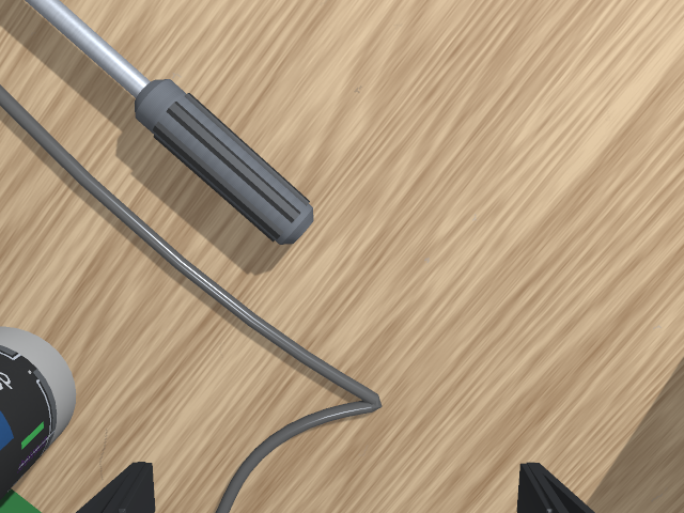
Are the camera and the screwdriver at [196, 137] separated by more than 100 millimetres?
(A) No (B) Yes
(B)

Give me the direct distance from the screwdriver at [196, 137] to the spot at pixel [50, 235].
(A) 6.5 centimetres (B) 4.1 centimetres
(A)

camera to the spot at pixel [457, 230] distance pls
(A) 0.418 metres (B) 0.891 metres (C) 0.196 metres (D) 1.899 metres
(C)

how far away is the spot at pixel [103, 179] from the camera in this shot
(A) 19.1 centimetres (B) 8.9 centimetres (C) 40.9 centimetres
(A)

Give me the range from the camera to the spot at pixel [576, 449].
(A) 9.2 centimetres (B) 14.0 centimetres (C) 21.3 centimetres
(C)

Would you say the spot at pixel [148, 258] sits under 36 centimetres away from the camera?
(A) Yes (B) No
(A)

